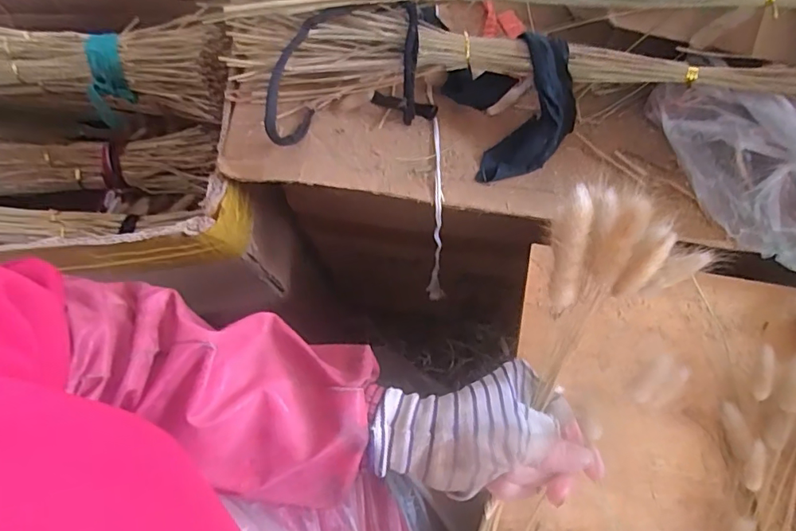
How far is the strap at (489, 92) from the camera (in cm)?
39.0
